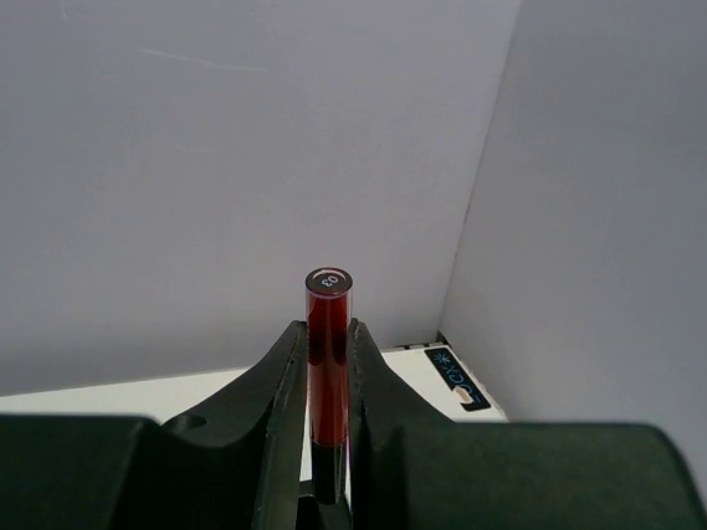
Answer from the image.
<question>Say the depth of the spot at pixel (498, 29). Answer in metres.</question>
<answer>0.512 metres from the camera.</answer>
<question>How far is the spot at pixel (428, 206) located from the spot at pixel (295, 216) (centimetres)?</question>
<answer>About 16.4 centimetres apart.</answer>
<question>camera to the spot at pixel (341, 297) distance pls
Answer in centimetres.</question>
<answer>About 13.6 centimetres from the camera.</answer>
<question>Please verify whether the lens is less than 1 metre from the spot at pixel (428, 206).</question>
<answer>yes</answer>
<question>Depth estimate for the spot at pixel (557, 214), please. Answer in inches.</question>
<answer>Around 18.6 inches.</answer>
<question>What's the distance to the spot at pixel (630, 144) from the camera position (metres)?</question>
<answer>0.395 metres.</answer>
